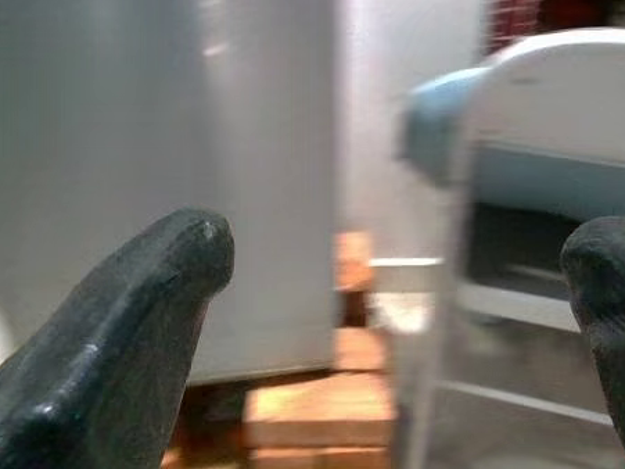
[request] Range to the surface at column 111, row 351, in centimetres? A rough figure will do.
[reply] Around 6 cm.
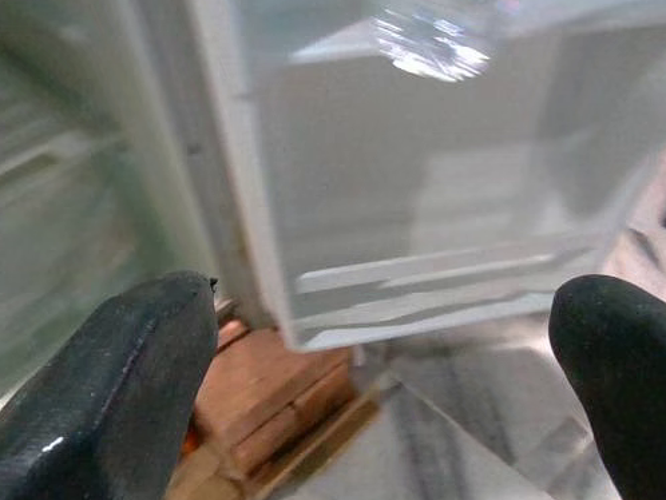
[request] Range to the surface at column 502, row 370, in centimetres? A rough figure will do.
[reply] Around 90 cm.
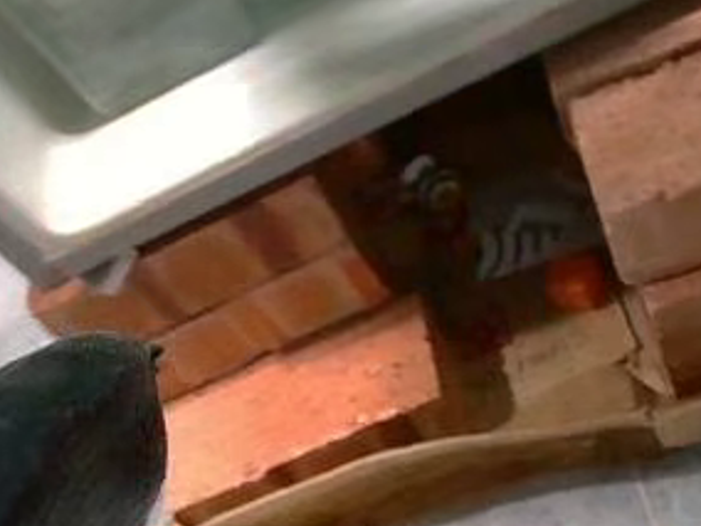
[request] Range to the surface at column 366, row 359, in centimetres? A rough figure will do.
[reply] Around 67 cm.
